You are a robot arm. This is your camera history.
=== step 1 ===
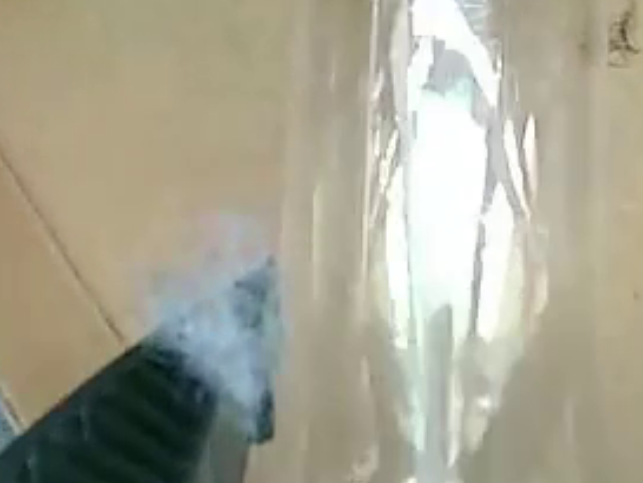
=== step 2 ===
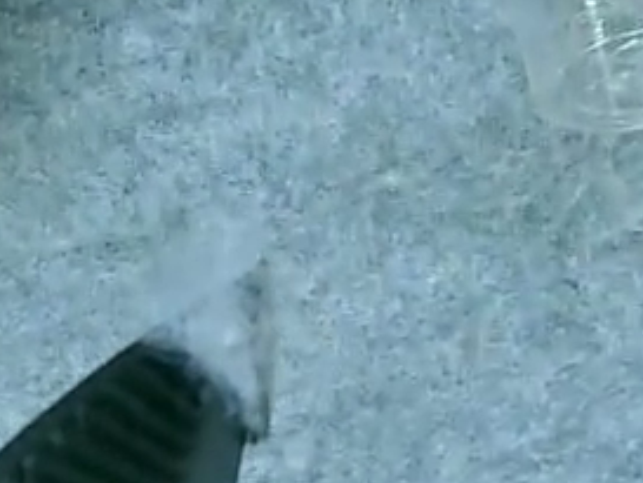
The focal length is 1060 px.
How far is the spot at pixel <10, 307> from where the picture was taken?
234 mm.
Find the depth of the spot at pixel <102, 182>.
I'd estimate 218 mm.
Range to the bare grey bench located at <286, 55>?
202 mm, roughly.
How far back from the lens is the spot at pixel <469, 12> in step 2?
About 196 mm from the camera.
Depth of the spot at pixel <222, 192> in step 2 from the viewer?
It's roughly 217 mm from the lens.
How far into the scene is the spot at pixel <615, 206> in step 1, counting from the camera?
Around 160 mm.
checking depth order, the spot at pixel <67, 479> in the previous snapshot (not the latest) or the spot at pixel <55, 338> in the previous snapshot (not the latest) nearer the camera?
The spot at pixel <67, 479> in the previous snapshot (not the latest) is closer.
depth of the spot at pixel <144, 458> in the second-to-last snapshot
103 mm or so.
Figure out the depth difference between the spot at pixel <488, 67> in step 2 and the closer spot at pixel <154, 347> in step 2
Approximately 90 mm.
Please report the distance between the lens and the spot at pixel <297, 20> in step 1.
Looks like 163 mm.
